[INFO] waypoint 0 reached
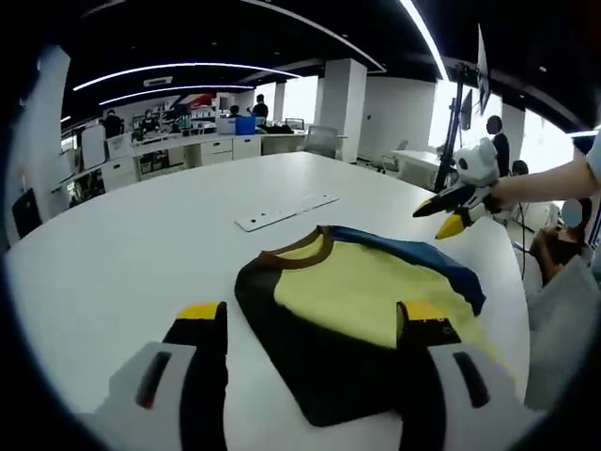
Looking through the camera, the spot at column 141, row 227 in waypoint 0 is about 331 mm away.
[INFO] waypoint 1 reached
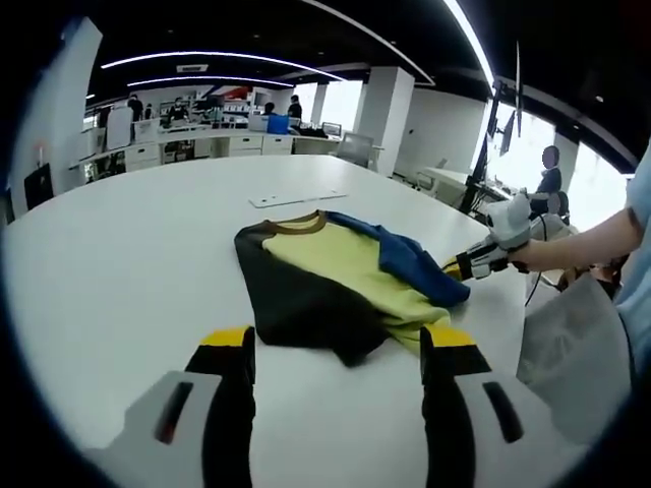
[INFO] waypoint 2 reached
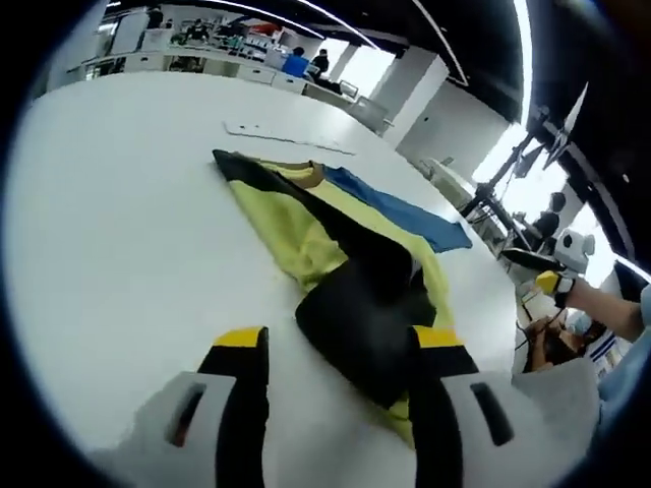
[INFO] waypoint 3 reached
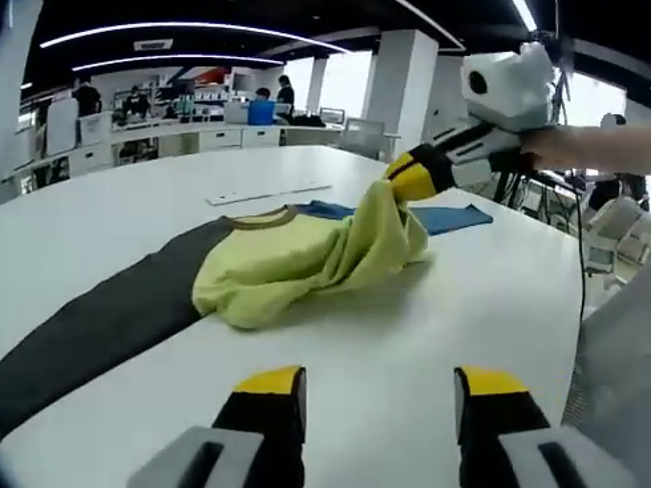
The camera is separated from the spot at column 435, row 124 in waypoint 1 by 4081 mm.
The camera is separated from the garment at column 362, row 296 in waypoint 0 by 242 mm.
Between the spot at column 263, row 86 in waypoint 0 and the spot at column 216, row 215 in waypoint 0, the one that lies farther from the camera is the spot at column 263, row 86 in waypoint 0.
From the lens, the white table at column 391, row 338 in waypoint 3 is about 234 mm away.
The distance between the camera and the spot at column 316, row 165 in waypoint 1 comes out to 950 mm.
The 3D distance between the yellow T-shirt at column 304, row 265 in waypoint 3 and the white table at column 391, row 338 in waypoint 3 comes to 110 mm.
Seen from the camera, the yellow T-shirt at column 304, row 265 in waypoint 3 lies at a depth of 280 mm.
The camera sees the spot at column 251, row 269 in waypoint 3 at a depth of 275 mm.
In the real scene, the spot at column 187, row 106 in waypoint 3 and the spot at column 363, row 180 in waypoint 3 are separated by 5389 mm, point to point.
